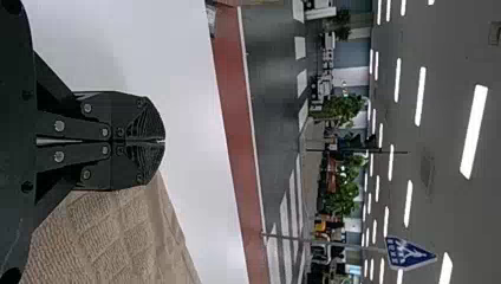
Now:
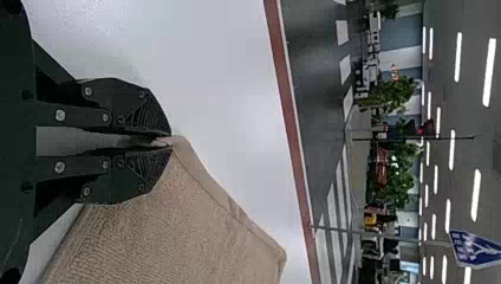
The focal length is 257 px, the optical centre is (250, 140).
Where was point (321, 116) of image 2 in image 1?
[277, 127]
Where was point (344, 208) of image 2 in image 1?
[296, 217]
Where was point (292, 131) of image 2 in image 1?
[248, 141]
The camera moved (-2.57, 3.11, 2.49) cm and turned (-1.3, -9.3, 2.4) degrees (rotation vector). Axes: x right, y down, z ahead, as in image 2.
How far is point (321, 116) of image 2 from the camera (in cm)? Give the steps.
Same point in image 1: (277, 127)
Lens distortion: small
Without the rotation = (277, 127) rotated by (1.3, 9.3, -2.4) degrees = (320, 119)
Disparity in y = 119 − 116 = 3 px, too small to triangulate
Depth by eye ≈ 394.2 cm
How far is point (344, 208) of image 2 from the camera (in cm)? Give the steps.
Same point in image 1: (296, 217)
Lens distortion: small
Without the rotation = (296, 217) rotated by (1.3, 9.3, -2.4) degrees = (344, 211)
Disparity in y = 211 − 208 = 3 px, too small to triangulate
Depth by eye ≈ 530.0 cm
